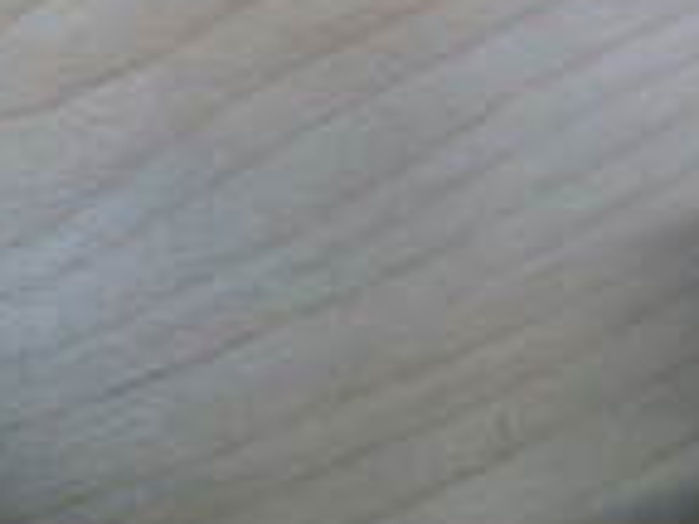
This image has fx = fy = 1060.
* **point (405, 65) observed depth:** 4.8 in
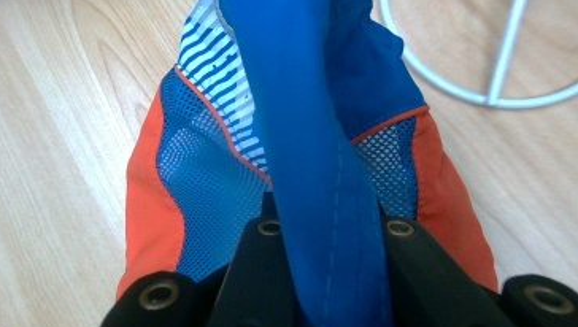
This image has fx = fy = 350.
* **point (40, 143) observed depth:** 7.8 in
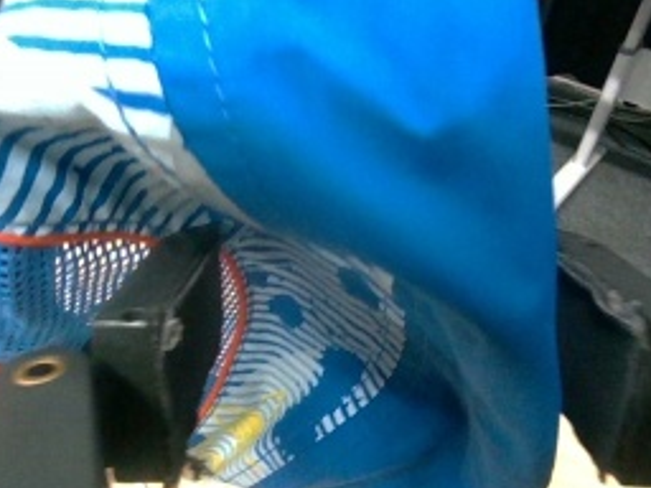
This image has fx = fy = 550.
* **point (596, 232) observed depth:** 58.9 in
